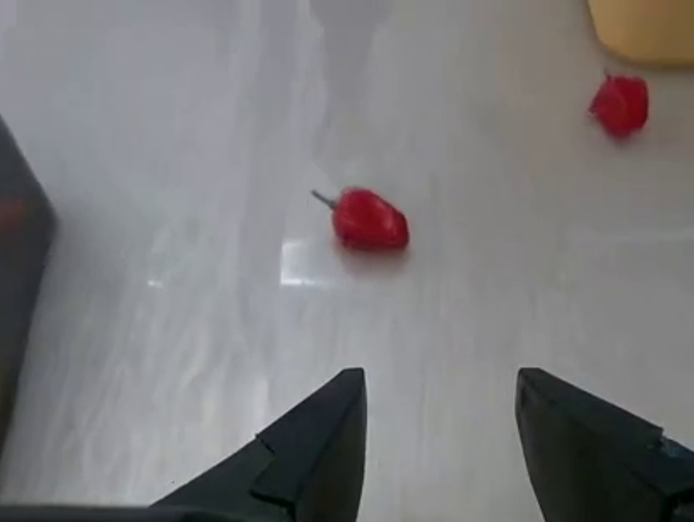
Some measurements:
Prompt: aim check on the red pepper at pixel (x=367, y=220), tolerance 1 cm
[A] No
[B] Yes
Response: A

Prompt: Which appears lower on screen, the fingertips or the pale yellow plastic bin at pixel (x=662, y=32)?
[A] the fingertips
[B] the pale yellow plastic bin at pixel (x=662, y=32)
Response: A

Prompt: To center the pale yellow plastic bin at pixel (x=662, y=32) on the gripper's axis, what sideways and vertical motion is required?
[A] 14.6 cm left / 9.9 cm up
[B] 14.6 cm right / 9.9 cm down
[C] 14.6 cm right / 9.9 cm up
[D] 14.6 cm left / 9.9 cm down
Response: C

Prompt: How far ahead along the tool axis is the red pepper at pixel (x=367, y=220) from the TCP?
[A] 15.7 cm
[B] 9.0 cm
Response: A

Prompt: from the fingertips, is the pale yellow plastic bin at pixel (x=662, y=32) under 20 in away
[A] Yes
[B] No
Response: A

